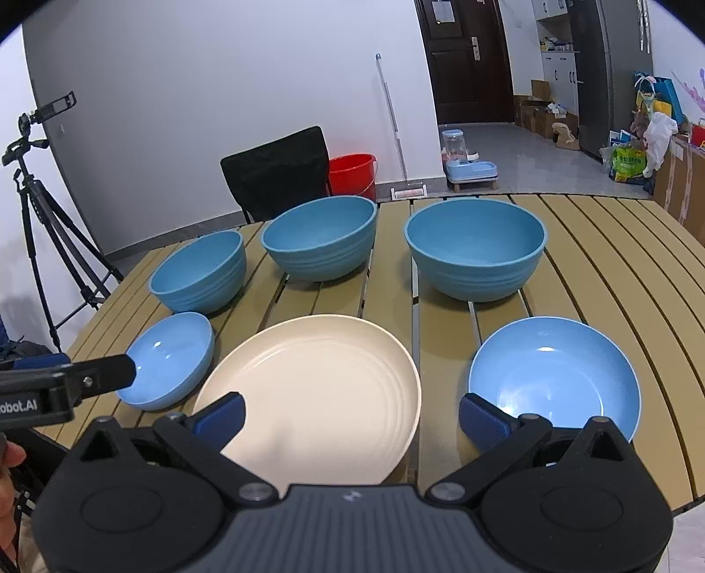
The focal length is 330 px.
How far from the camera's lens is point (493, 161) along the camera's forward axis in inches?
82.59

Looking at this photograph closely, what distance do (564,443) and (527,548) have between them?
0.052 metres

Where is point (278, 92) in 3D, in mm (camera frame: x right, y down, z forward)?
(-416, -1251, 1454)

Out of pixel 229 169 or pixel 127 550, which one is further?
pixel 229 169

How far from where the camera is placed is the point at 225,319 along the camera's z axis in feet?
1.329

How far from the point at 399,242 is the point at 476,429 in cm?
36.9

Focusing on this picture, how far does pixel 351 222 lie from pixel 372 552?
432 millimetres

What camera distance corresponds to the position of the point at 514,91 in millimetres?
2876

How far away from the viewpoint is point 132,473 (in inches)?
2.01

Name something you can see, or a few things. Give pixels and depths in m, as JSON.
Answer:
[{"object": "cream plate", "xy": [326, 366], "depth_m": 0.296}]

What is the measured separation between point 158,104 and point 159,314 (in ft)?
6.412

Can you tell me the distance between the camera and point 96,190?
1.945 meters

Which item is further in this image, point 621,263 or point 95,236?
point 95,236

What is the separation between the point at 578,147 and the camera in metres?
2.146

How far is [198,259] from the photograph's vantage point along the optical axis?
461 millimetres

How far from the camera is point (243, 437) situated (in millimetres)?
256

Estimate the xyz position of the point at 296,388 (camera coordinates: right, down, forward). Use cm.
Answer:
(-5.1, 6.2, 28.6)

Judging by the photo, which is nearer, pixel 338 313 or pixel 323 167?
pixel 338 313
